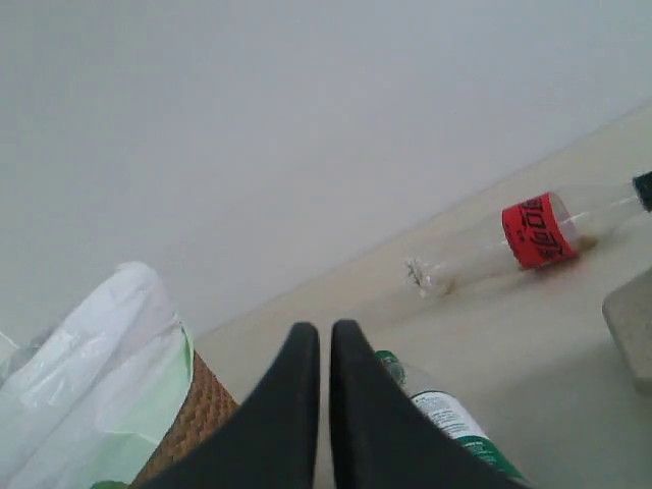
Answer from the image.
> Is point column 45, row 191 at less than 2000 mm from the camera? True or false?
True
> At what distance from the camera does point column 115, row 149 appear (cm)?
76.0 cm
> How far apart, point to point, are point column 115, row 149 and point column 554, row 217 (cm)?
61.4 cm
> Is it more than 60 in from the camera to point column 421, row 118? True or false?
False
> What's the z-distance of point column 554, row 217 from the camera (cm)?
45.1 cm
